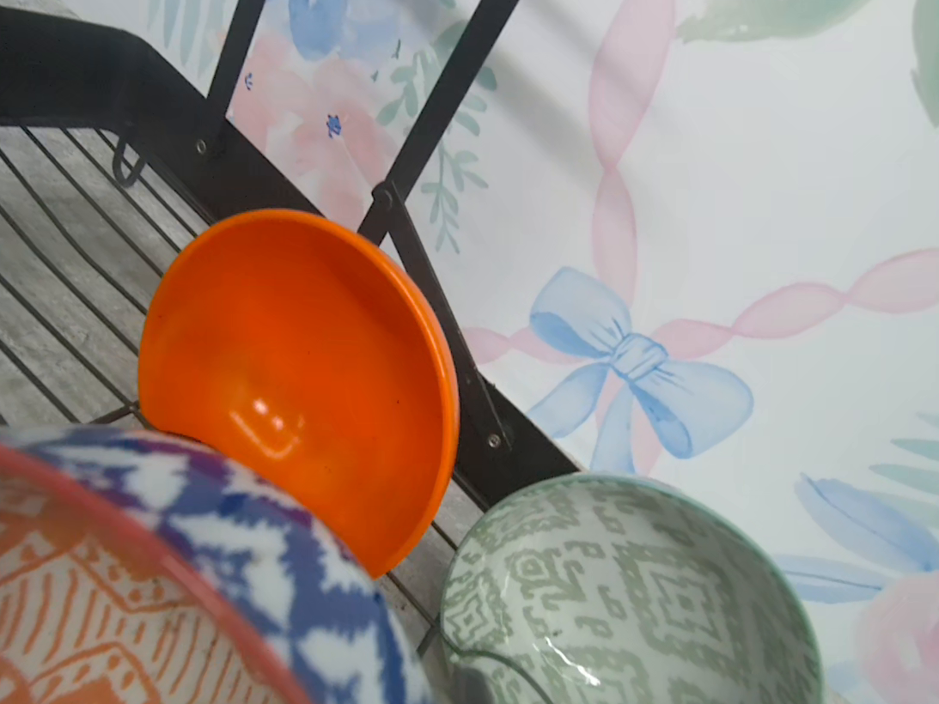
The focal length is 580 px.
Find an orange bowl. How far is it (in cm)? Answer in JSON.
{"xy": [299, 369], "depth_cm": 19.7}
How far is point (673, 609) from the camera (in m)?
0.22
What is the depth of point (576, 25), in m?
0.31
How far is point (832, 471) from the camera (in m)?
0.34
